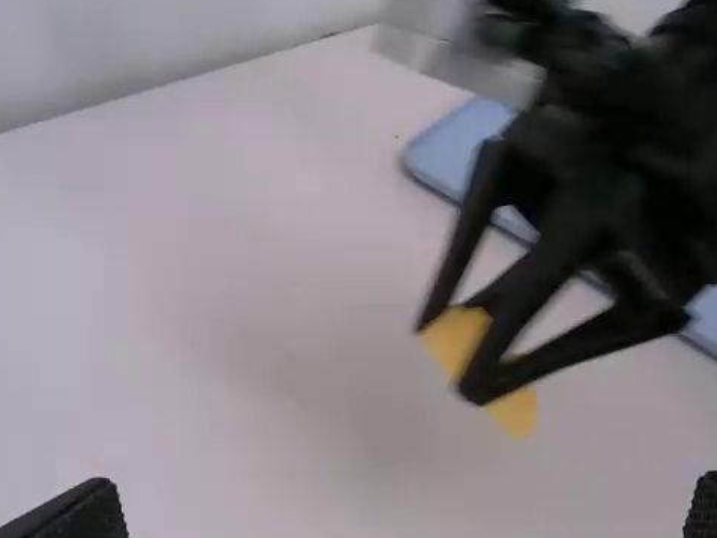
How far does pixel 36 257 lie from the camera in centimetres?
32.2

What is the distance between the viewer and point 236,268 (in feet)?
1.19

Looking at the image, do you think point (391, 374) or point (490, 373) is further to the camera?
point (391, 374)

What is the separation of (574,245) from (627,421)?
0.825 feet

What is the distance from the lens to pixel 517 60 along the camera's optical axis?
16.2 cm

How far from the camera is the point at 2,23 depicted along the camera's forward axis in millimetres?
375

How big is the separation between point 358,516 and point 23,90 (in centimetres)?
35.1

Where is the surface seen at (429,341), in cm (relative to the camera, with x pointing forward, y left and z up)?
(22.8, -2.8, -2.9)

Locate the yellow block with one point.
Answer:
(456, 340)

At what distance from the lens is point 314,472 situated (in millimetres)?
274

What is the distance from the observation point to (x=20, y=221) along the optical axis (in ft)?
1.11

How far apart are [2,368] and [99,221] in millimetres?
113

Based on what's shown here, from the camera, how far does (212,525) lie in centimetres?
24.2

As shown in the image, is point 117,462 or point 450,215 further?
point 450,215

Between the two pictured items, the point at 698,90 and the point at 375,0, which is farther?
the point at 375,0

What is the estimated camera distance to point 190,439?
0.27 metres

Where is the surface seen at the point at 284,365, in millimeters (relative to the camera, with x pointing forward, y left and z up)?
(316, 39, -52)

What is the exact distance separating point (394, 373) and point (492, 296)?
0.13 metres
